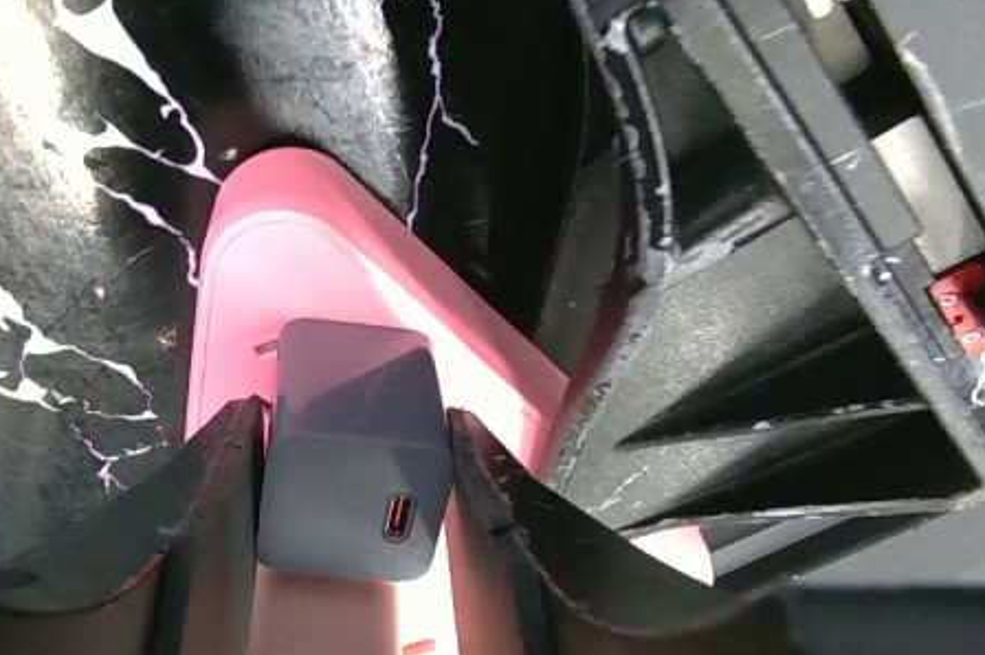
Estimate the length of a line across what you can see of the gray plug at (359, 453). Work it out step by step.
Actual size ≈ 4.3 cm
Endpoints: (346, 578), (374, 327)
Size in pixels = √((374 - 346)² + (578 - 327)²) = 253 px
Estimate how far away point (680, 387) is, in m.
0.139
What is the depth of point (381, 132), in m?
0.172
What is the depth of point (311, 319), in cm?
15.3
